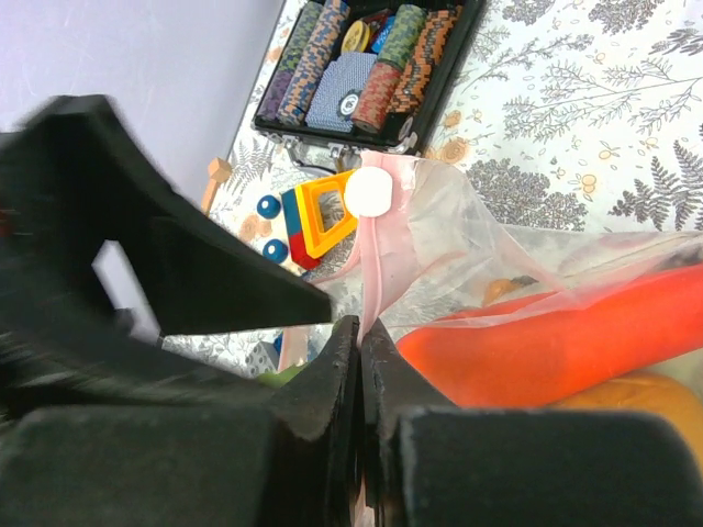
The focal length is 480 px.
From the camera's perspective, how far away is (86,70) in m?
0.678

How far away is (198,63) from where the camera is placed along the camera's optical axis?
789 mm

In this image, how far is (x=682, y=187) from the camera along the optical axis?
1.120 feet

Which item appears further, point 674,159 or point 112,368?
point 674,159

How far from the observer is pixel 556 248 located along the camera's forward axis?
1.261 feet

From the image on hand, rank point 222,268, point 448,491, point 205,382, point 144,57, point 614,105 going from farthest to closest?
point 144,57 > point 614,105 > point 222,268 > point 205,382 > point 448,491

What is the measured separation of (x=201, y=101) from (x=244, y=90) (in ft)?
0.242

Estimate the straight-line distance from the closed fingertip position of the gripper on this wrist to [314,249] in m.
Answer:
0.379

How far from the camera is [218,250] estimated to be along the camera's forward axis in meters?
0.179

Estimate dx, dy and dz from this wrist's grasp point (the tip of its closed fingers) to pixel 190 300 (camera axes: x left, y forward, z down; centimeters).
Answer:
(6.7, 4.2, -0.5)

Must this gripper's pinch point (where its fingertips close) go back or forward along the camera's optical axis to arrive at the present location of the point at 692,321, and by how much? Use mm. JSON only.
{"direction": "forward", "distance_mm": 85}

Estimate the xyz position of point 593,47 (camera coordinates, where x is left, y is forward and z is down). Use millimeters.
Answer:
(-217, 419, -194)

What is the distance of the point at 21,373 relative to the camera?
0.104 m

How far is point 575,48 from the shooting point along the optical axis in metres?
0.430

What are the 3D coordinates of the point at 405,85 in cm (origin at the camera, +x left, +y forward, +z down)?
(-5.7, 49.6, -18.6)

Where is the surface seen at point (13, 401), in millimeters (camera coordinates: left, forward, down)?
(77, 108, 31)

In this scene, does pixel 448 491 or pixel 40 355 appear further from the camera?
pixel 40 355

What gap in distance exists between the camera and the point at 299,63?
2.079 ft

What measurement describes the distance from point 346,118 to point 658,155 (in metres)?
0.330

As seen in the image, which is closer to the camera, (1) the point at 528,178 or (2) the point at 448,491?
(2) the point at 448,491

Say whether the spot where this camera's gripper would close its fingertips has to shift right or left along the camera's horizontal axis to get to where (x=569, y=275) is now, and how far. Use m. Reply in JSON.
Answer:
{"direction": "right", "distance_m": 0.168}

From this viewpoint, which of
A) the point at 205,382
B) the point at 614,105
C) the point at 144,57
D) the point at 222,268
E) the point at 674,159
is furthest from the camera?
the point at 144,57

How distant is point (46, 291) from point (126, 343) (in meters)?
0.022

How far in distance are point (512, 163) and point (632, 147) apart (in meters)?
0.100

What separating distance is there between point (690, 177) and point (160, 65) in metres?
0.726

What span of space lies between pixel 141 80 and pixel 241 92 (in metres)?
0.162

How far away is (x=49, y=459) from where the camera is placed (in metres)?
0.032
